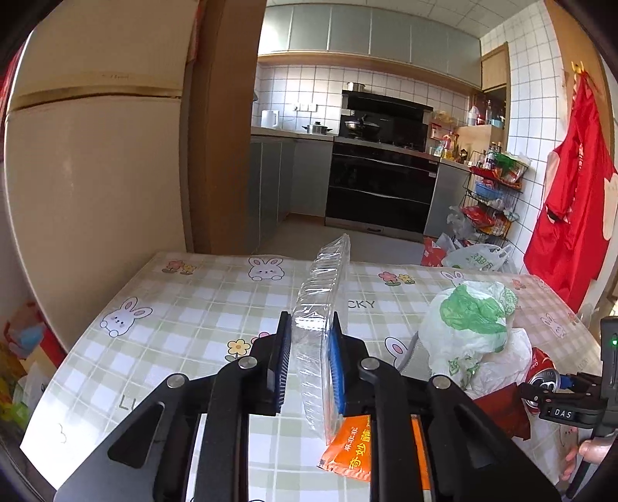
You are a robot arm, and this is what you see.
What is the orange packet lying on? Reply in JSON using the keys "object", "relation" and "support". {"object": "orange packet", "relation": "on", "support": "table"}
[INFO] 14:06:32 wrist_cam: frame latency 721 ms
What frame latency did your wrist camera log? The wrist camera logged a frame latency of 721 ms.
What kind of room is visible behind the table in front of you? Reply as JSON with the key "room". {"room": "kitchen"}
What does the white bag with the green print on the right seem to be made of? Thin plastic
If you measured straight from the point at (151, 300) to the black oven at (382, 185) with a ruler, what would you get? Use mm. 1885 millimetres
